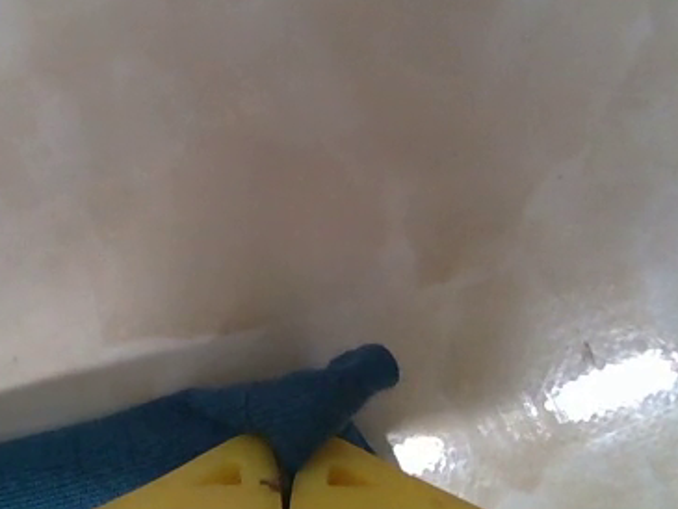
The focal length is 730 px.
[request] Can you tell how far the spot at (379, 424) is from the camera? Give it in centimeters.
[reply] Around 10.3 centimeters.
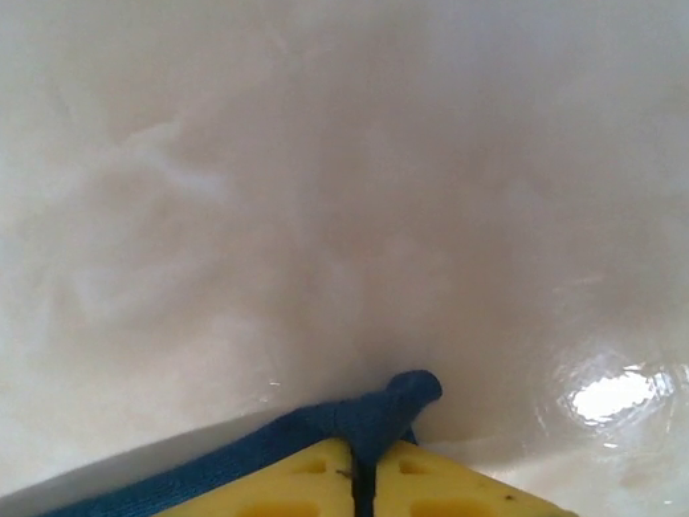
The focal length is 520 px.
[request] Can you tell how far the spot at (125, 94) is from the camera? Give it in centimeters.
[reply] Around 8.1 centimeters.
